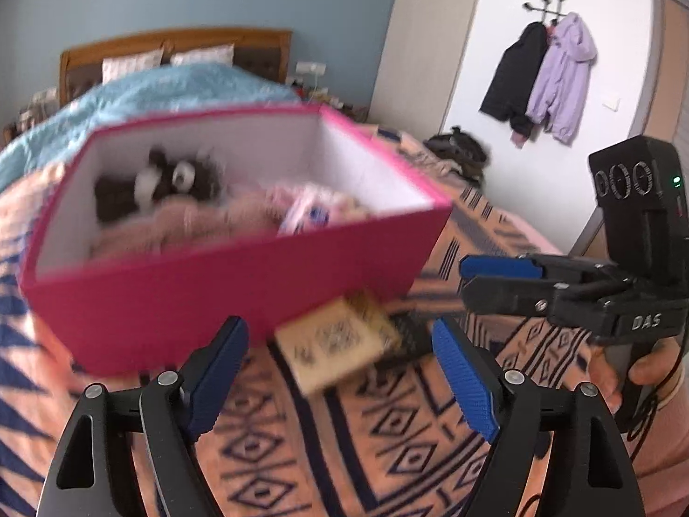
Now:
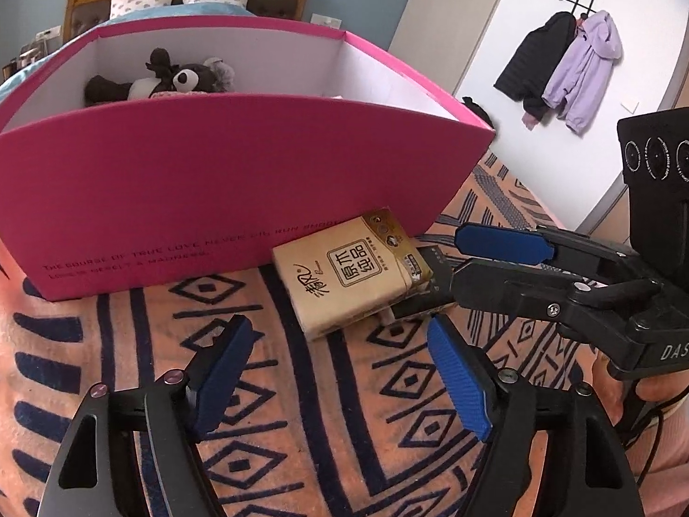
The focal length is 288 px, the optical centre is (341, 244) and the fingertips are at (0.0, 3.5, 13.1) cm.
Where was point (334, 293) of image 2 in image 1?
[324, 362]
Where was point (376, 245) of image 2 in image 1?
[354, 323]
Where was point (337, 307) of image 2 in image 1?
[328, 372]
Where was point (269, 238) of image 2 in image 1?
[270, 322]
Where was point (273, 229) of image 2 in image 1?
[272, 317]
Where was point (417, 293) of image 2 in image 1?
[393, 354]
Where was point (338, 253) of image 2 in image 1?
[326, 330]
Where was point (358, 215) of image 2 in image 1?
[340, 296]
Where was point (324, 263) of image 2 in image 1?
[315, 339]
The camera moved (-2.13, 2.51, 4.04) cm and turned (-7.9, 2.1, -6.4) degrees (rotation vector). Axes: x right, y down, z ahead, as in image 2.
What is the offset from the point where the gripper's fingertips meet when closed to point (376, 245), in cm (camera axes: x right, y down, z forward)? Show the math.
Match in image 1: (354, 323)
Lens distortion: small
Corrected for the turn = (354, 323) rotated by (7.9, -2.1, 6.4) degrees = (337, 282)
Shift in x = 337 − 376 = -39 px
Pixels from centre = 337 − 341 = -4 px
Depth = (focal length × move right − pixels from centre × move ahead) ÷ shift = (288 × (-2.13) − (-4) × 4.04) ÷ (-39) = (-613.44 − (-16.16)) ÷ (-39) = -597.28 ÷ (-39) = 15.3 cm
Right of the camera = (x − centre x) × depth ÷ focal length = (376 − 341) × 15.3 ÷ 288 = 1.9 cm
Down from the camera = (y − centre y) × depth ÷ focal length = (245 − 244) × 15.3 ÷ 288 = 0.1 cm
From the fingertips = (right, down, depth) − fingertips = (1.9, 0.1, 15.3) − (0.0, 3.5, 13.1) = (1.9, -3.4, 2.2) cm
Between the fingers? no
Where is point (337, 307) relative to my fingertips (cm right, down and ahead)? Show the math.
Match in image 1: (328, 372)
Lens distortion: too large to triangulate
Depth by eye ≈ 13.5 cm
Right of the camera = (x − centre x) × depth ÷ focal length = (337 − 341) × 13.5 ÷ 288 = -0.2 cm
Down from the camera = (y − centre y) × depth ÷ focal length = (307 − 244) × 13.5 ÷ 288 = 3.0 cm
From the fingertips = (right, down, depth) − fingertips = (-0.2, 3.0, 13.5) − (0.0, 3.5, 13.1) = (-0.2, -0.5, 0.4) cm
Between the fingers? maybe
